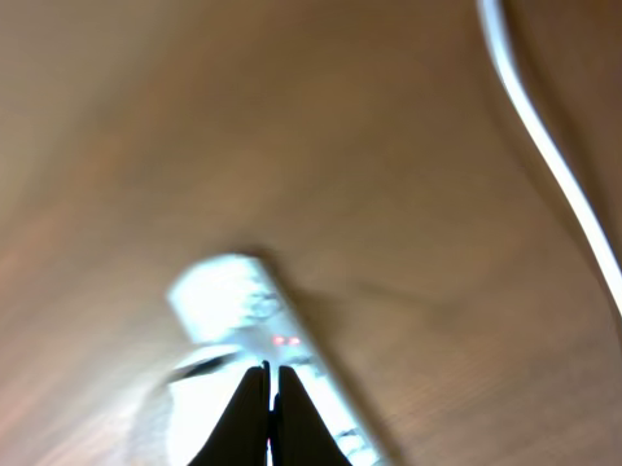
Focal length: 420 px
### How far is the spot at pixel <292, 74> from me, looking through this camera? Tell me briefly.
339 millimeters or so.

### What's the depth of the spot at pixel <51, 84> in this frame? Tell me briefly.
Estimated at 349 millimeters.

### Determine the additional camera distance of the spot at pixel <337, 334> over the spot at pixel <616, 175>. Tell me briefly.
49 millimeters, approximately.

### Depth comparison between the spot at pixel <55, 364> and the spot at pixel <477, 250>: which is farther? Answer in a sentence.
I think the spot at pixel <55, 364>.

### Tell me the distance from the camera to the spot at pixel <169, 253>. Answer in a sentence.
I'd estimate 365 millimeters.

